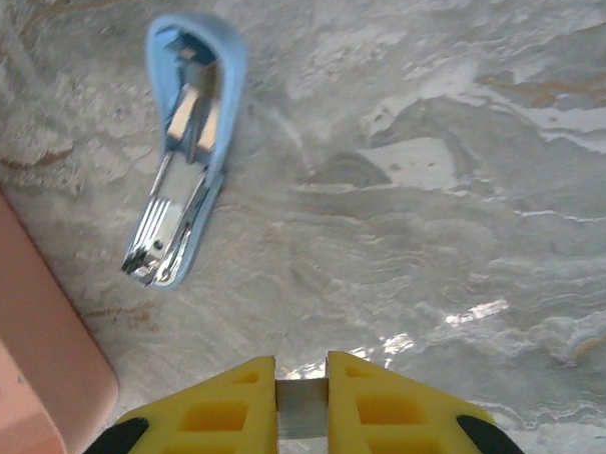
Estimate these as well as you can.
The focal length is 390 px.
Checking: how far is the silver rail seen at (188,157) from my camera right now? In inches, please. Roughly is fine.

6

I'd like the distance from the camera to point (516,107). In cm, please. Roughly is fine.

14

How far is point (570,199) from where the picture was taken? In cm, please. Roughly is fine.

14

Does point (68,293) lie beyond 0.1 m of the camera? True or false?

true

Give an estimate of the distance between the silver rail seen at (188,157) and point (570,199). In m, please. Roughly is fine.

0.14

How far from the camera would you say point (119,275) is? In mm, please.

174

